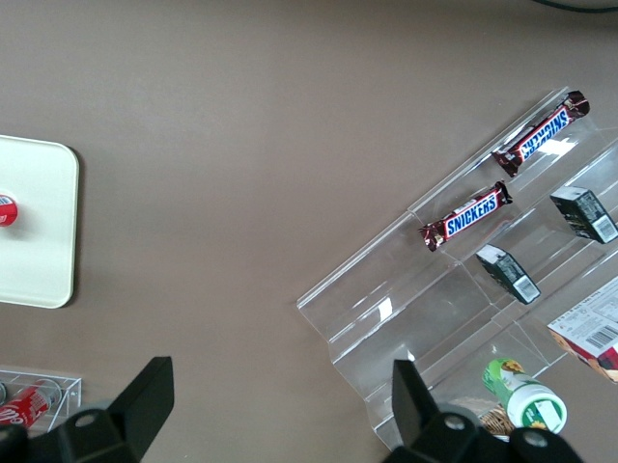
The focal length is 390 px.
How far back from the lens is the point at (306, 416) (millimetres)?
about 641 millimeters
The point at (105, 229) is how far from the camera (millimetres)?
about 608 millimeters
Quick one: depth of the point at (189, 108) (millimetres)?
about 580 millimeters
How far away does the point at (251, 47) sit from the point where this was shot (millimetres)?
about 565 millimeters
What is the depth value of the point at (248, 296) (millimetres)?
about 616 millimeters
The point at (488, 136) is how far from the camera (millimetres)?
about 583 millimeters
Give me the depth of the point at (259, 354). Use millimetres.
about 628 millimeters
